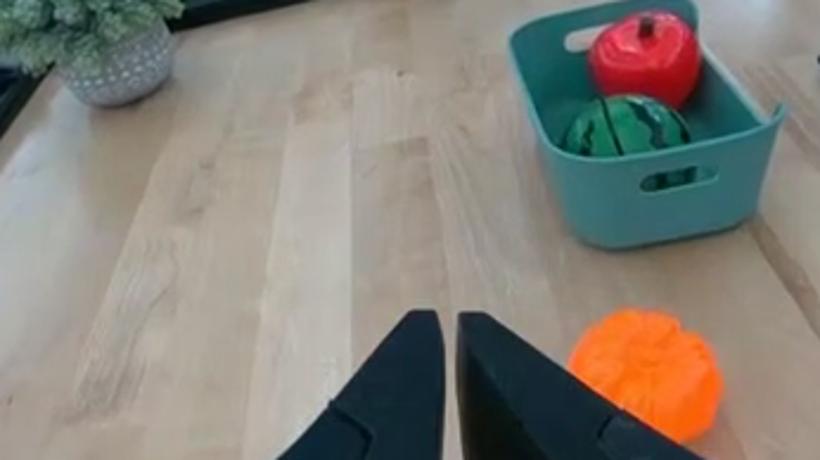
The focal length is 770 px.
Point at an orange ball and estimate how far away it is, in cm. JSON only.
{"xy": [643, 361], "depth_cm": 26.1}
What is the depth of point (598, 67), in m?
0.41
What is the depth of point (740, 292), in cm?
32.2
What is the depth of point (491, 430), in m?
0.08
